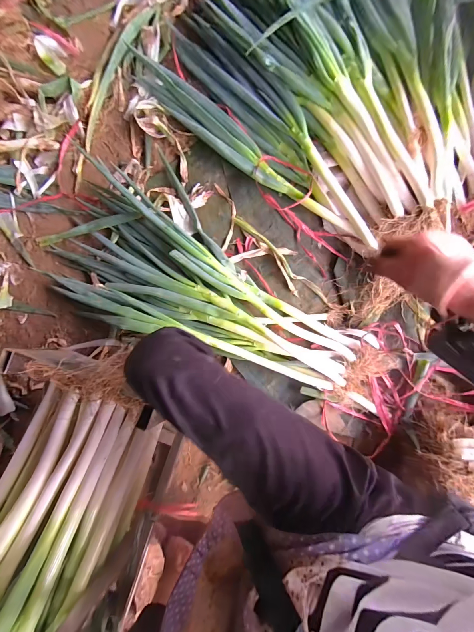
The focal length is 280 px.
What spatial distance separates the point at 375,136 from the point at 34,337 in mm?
1009

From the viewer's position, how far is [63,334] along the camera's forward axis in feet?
2.569

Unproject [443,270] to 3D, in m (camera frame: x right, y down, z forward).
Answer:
(0.198, -0.044, 0.267)

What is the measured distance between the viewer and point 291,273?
69.3cm

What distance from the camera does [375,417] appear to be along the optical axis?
0.645 m

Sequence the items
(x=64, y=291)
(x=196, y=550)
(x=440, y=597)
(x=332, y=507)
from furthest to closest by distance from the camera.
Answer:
(x=64, y=291) → (x=196, y=550) → (x=332, y=507) → (x=440, y=597)

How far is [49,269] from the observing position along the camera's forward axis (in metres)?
0.807

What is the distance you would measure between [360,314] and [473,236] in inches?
11.24

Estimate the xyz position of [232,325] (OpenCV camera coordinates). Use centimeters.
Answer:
(-1.1, 2.4, 68.1)

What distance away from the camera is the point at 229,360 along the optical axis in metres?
0.714

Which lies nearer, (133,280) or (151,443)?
(151,443)

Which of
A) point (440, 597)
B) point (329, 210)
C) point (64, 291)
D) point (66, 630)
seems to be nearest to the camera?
point (440, 597)

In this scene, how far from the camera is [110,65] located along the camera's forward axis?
797 millimetres

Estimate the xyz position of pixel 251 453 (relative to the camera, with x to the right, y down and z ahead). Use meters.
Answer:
(0.016, 0.150, 0.302)

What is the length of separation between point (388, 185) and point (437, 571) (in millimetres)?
651

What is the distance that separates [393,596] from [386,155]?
720 mm

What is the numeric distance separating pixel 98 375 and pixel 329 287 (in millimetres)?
537

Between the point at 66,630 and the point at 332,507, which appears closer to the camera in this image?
the point at 332,507

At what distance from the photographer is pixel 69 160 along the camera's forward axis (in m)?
0.810

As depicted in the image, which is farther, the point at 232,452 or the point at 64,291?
the point at 64,291

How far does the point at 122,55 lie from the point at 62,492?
3.572 feet

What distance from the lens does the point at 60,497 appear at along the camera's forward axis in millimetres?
458

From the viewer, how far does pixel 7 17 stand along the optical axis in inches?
29.28
